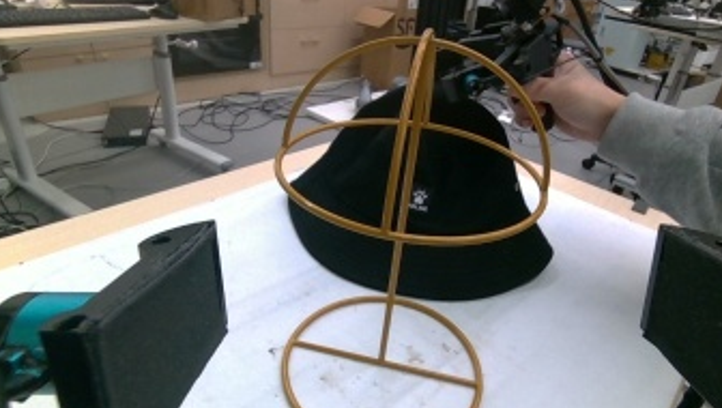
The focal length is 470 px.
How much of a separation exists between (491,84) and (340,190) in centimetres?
19.8

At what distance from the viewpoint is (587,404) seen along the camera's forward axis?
34.6cm

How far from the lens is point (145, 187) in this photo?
78.22 inches

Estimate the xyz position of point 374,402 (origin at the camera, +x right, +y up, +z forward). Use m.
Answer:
(0.010, -0.146, 0.337)

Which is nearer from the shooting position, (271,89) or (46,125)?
(46,125)

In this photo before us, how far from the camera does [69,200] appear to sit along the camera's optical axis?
1625 mm

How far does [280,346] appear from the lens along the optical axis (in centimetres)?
38.1

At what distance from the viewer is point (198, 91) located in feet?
9.739

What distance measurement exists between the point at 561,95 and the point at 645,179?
0.111 m

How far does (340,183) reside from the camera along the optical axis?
53.0cm

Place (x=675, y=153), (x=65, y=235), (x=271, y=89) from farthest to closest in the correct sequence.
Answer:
(x=271, y=89) > (x=65, y=235) > (x=675, y=153)

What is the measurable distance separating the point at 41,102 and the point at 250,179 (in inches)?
60.80

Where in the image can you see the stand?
(405, 228)

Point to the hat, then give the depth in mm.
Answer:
[456,209], 486 mm

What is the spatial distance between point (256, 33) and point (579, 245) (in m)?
2.918

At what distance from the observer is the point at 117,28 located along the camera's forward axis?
4.797ft

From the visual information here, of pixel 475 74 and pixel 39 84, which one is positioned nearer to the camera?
pixel 475 74

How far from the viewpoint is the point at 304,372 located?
35.8 centimetres

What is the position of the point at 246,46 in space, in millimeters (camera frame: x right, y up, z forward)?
(-736, 1016, 3063)
